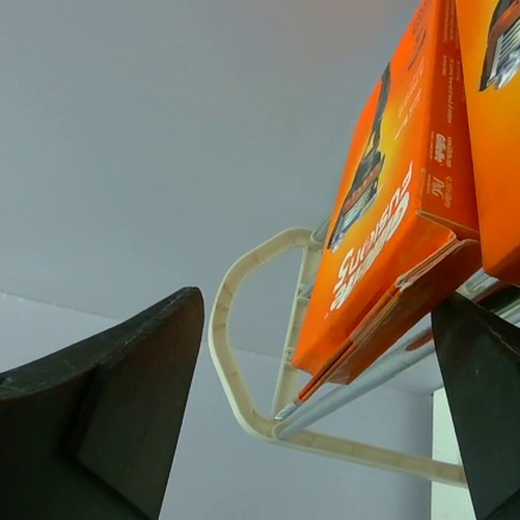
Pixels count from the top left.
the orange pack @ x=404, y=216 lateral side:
right
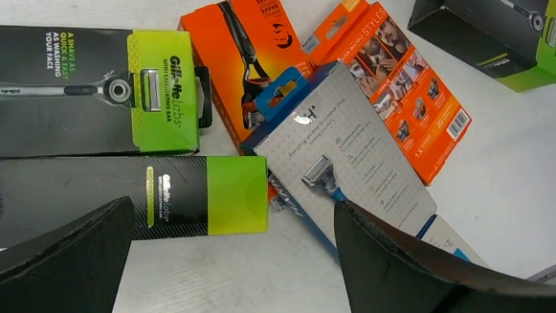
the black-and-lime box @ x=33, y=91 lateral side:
left
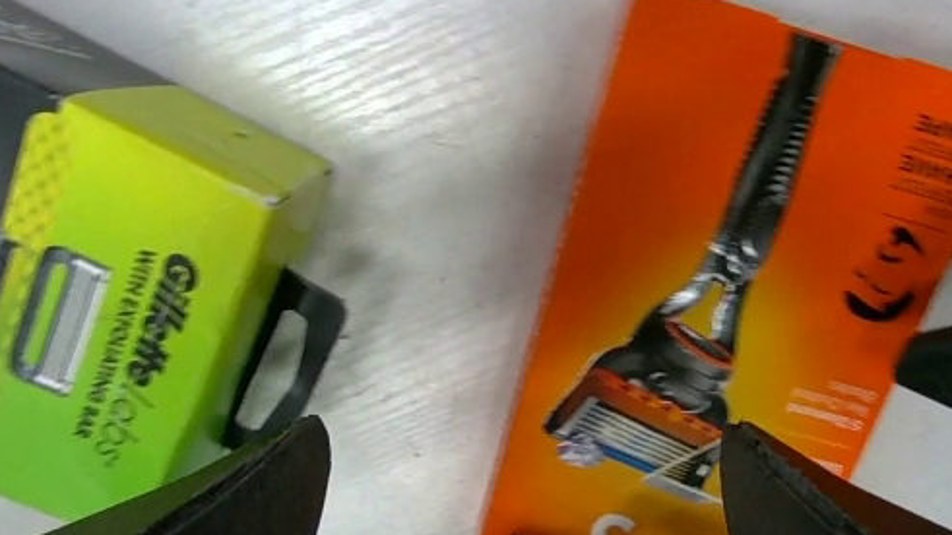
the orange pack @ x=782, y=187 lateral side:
right
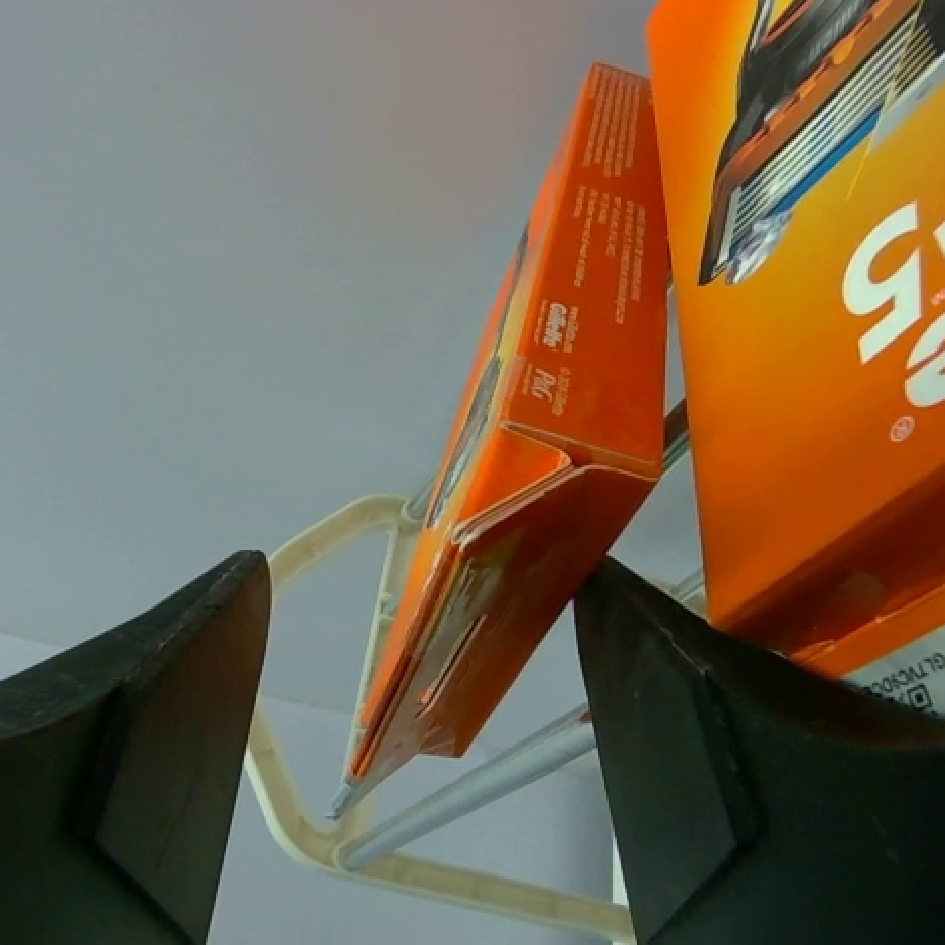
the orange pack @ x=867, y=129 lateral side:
right
